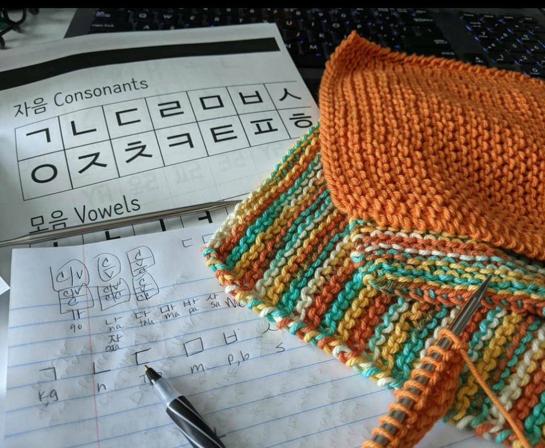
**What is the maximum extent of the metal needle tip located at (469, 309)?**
About 2.7 centimetres

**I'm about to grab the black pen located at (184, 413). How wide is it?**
About 0.9 centimetres

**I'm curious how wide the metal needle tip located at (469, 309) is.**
About 0.5 centimetres

